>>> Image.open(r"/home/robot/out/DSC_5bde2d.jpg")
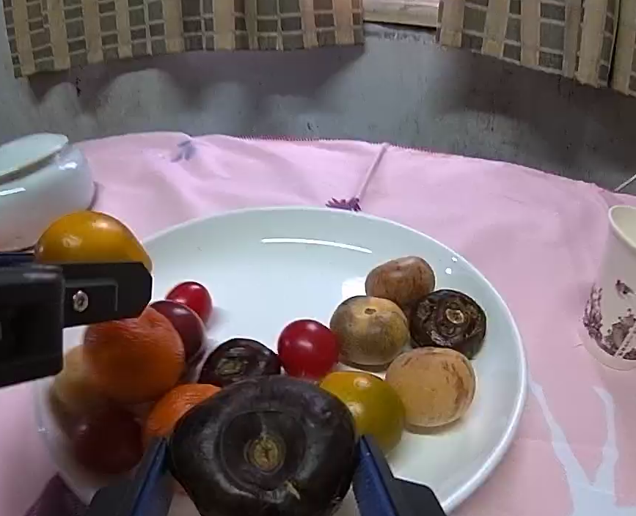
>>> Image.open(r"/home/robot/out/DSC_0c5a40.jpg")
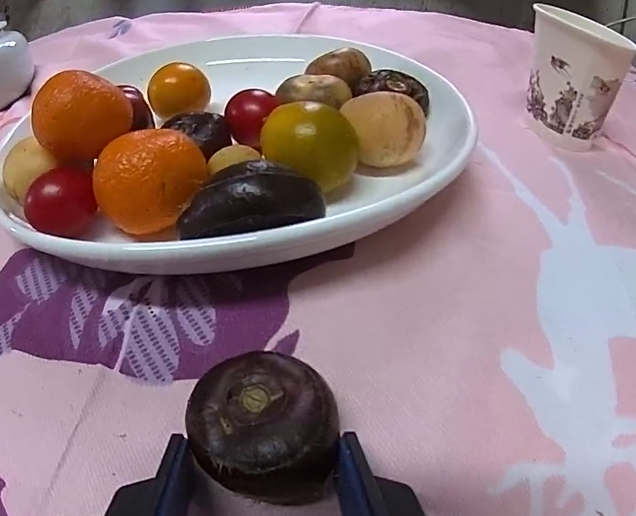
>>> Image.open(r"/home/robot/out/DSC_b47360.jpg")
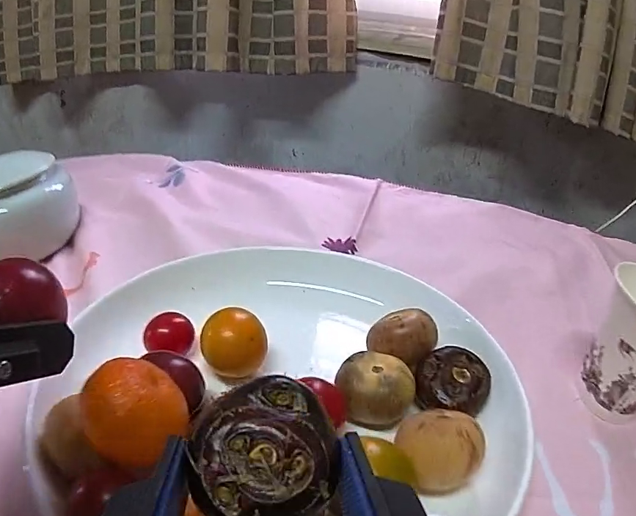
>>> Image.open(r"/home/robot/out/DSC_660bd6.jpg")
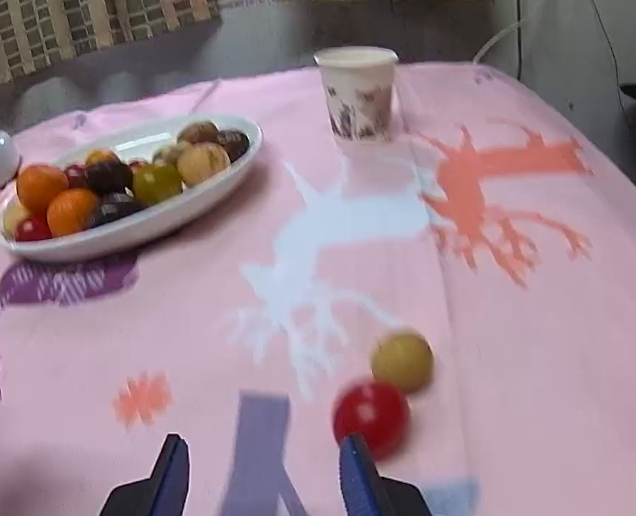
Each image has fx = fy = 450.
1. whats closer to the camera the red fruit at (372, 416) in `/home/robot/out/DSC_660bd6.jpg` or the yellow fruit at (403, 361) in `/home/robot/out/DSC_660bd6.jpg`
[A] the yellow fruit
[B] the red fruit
B
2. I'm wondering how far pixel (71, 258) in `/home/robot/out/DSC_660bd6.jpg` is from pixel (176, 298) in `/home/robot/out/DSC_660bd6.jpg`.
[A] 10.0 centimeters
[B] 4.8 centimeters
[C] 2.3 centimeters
A
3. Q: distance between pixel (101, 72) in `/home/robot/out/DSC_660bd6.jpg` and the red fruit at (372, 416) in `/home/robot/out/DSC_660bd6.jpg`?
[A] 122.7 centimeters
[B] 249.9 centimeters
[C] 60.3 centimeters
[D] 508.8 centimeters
A
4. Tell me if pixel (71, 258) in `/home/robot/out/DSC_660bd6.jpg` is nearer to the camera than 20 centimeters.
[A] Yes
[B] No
B
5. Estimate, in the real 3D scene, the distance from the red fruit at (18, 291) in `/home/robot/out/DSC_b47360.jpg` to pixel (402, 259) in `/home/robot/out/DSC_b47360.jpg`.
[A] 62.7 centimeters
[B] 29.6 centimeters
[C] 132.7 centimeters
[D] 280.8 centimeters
B
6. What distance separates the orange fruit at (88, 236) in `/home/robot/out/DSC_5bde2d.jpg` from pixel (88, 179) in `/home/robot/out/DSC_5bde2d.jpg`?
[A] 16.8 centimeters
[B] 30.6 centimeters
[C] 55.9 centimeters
B
